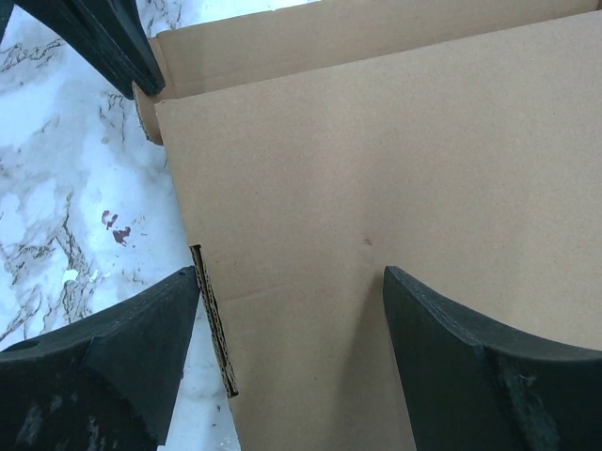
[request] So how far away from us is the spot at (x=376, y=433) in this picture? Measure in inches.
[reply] I'd say 5.5 in.
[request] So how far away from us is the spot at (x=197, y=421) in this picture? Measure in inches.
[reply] I'd say 7.6 in.
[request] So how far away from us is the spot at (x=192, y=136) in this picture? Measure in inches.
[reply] I'd say 5.7 in.
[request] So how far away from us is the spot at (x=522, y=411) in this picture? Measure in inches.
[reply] I'd say 2.2 in.
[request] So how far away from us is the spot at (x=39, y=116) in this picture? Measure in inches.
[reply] I'd say 8.0 in.
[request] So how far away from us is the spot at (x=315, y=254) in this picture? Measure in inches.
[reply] I'd say 5.7 in.
